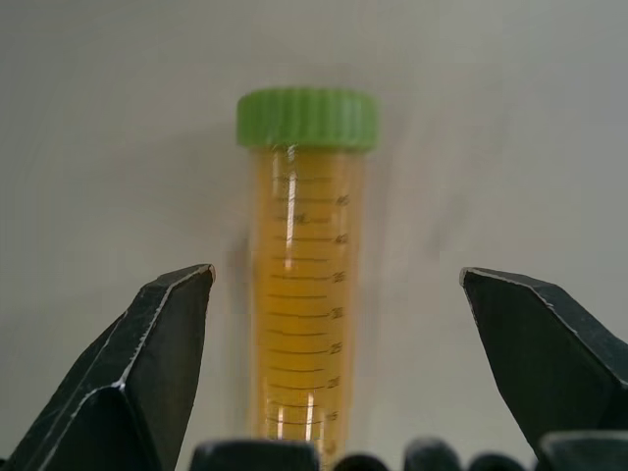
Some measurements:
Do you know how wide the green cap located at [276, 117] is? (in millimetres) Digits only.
14

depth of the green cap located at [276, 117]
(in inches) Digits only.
3.7

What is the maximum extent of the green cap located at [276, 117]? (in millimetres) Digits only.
37

